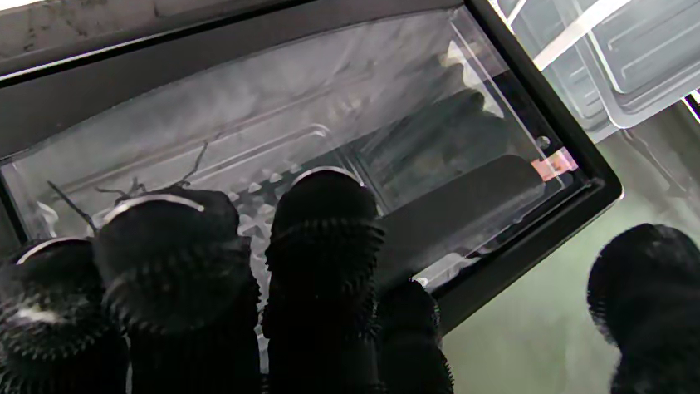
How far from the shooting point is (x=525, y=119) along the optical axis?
0.263 m

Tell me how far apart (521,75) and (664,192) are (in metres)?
0.988

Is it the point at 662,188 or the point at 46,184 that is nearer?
the point at 46,184

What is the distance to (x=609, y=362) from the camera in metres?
0.805

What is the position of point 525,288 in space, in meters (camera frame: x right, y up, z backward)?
(0.286, -0.150, -0.789)

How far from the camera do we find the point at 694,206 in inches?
43.59

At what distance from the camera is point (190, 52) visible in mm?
191

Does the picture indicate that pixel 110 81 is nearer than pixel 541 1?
Yes

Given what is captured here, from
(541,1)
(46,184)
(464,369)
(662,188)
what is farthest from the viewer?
(662,188)

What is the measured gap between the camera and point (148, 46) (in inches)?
7.21

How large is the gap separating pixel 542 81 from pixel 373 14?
103mm

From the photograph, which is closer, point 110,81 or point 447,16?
point 110,81

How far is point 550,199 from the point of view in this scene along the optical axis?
0.247 metres

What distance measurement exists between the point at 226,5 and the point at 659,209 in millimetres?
1075

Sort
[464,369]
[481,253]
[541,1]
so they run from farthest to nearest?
[464,369], [541,1], [481,253]

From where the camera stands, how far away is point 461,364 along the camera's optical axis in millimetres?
689

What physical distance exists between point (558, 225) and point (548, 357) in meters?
0.609

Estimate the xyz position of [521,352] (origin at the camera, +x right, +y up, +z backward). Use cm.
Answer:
(26.0, -23.7, -73.8)

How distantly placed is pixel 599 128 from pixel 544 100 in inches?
6.20

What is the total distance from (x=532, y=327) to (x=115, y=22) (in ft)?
2.462

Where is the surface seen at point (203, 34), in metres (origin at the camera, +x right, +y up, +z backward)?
(-0.066, 0.073, -0.195)

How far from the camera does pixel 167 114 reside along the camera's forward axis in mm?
183

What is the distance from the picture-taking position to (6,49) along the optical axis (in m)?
0.178
